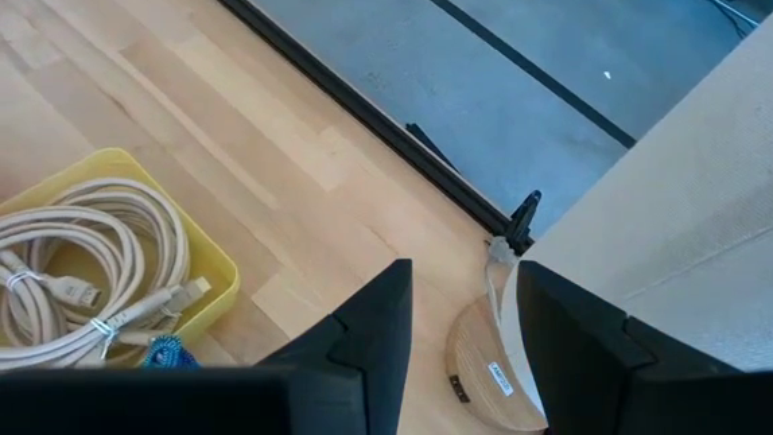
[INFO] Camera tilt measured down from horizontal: 65 degrees
